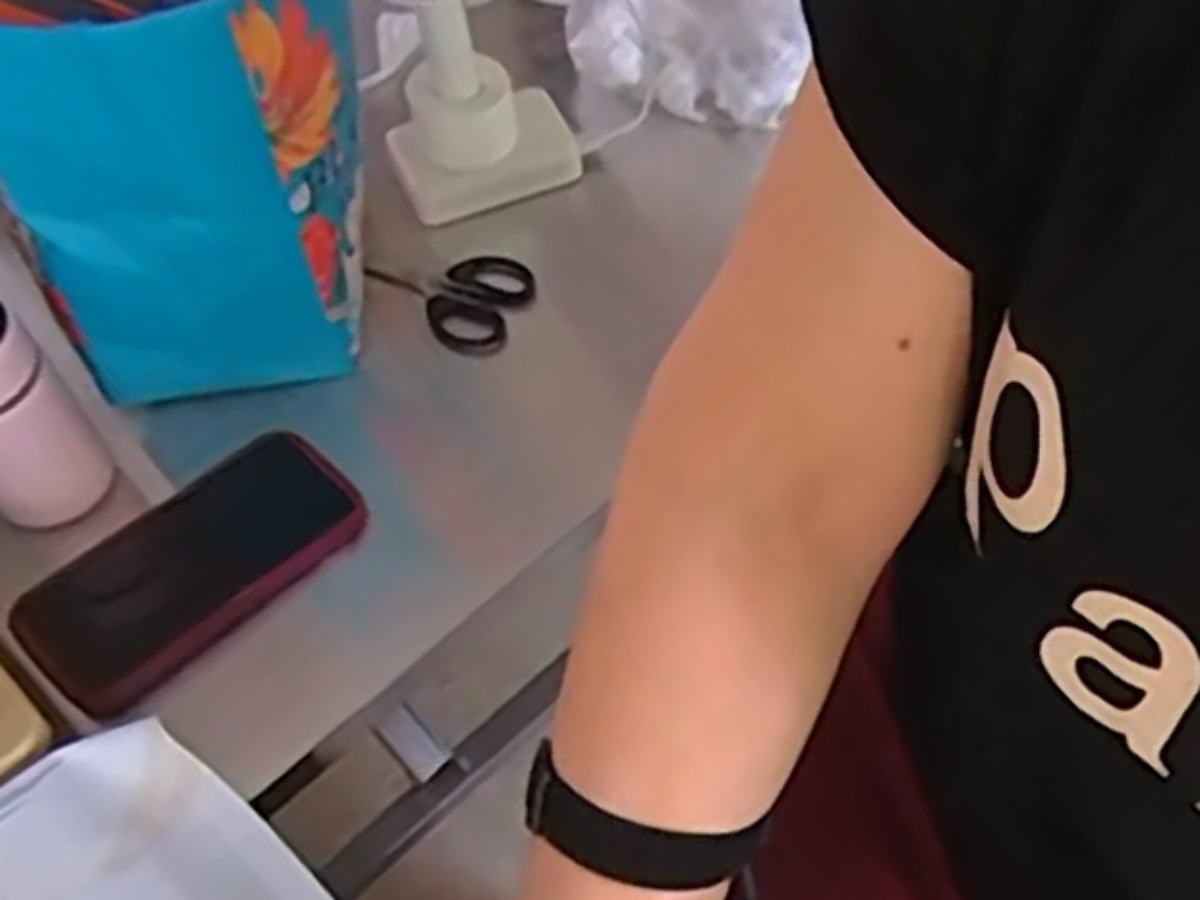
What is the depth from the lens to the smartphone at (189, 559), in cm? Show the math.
Edges: (45, 678), (333, 462)
Physical span across the line of sight ≈ 18.8 cm
Span in pixels = √((333 − 45)² + (678 − 462)²) = 360 px
Focal length ≈ 1260 px
Depth = focal length × physical span ÷ span in pixels = 1260 × 18.8 ÷ 360 = 65.8 cm
